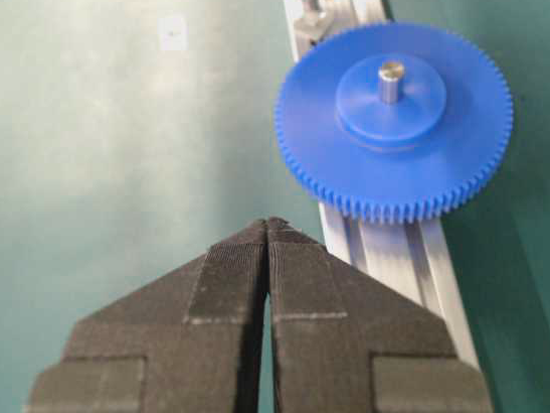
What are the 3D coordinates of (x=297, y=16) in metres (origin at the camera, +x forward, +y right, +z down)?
(0.418, 0.014, -0.120)

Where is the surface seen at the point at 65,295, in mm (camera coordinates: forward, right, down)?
(369, -118, 50)

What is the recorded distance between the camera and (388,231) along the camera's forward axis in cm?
33.9

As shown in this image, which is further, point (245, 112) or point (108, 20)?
point (108, 20)

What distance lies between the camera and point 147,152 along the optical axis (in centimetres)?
41.0

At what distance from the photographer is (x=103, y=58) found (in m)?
0.454

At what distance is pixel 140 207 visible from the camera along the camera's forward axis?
0.391 metres

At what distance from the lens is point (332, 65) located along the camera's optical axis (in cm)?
35.5

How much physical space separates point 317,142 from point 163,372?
0.862 ft

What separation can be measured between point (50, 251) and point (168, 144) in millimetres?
95

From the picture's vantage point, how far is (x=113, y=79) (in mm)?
444

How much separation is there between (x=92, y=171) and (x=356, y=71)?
0.177 metres

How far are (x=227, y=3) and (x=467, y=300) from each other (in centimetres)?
26.5

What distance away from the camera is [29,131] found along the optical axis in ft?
1.419

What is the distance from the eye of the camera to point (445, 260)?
32.6cm

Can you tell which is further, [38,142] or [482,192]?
[38,142]

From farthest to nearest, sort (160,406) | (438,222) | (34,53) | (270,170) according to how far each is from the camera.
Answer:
(34,53), (270,170), (438,222), (160,406)

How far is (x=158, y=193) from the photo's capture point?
393mm

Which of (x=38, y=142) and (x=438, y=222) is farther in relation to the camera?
(x=38, y=142)

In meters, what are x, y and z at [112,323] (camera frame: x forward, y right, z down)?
(0.085, -0.021, 0.015)

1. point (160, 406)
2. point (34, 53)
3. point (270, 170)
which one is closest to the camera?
point (160, 406)

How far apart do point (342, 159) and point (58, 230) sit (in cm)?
17.9

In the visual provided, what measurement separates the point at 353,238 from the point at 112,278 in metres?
0.138
